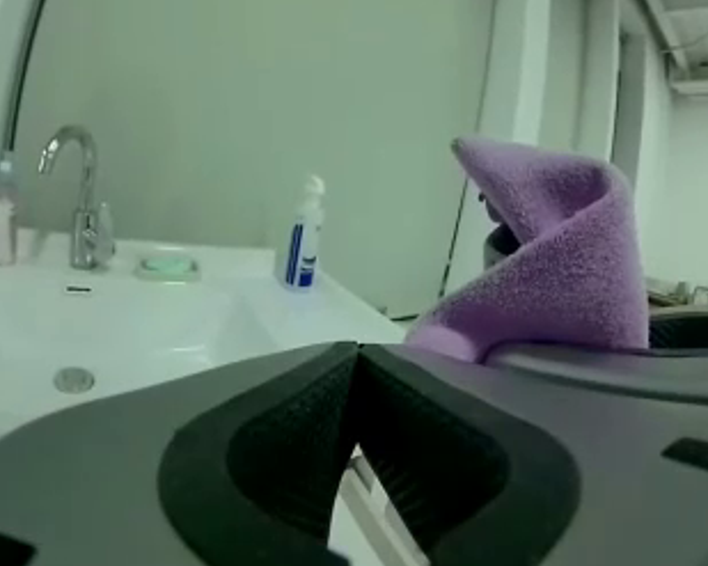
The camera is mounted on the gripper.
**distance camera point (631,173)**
222.8 cm

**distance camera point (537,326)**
10.2 cm

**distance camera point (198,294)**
62.7 cm

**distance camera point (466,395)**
7.5 cm

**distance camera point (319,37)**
82.4 cm

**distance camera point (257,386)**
8.1 cm

